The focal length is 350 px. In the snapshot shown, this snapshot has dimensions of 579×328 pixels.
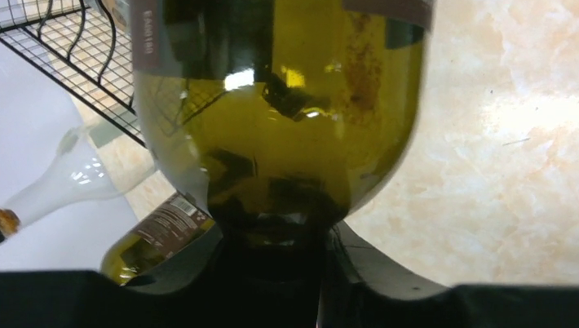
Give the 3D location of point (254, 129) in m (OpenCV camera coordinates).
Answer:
(-0.008, -0.008, 0.080)

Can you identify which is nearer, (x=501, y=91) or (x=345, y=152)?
(x=345, y=152)

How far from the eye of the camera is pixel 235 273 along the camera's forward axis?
106 millimetres

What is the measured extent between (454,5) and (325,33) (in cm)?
24.4

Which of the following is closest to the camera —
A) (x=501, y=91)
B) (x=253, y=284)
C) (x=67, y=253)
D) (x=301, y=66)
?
(x=301, y=66)

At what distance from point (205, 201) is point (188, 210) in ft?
1.079

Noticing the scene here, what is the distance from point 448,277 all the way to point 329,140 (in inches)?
15.56

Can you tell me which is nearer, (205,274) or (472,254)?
(205,274)

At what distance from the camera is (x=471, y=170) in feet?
1.080

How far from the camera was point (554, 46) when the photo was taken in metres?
0.253

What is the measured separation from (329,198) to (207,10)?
52mm

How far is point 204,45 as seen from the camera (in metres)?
0.075

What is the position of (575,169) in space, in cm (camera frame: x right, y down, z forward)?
(23.1, 0.4, 28.8)

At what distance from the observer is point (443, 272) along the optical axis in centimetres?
40.9

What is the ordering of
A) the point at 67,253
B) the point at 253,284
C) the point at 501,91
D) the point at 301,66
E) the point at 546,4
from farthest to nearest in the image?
the point at 67,253, the point at 501,91, the point at 546,4, the point at 253,284, the point at 301,66

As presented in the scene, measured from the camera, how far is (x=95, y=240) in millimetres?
647

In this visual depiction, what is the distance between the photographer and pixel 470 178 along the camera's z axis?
1.092 ft

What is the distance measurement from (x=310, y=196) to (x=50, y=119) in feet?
2.091

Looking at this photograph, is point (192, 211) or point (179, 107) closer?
point (179, 107)

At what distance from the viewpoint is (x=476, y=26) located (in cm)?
26.8

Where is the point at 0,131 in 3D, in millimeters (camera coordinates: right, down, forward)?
(-437, -49, 515)

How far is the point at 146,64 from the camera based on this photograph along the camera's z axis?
8.2 cm

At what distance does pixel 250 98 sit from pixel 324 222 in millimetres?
40
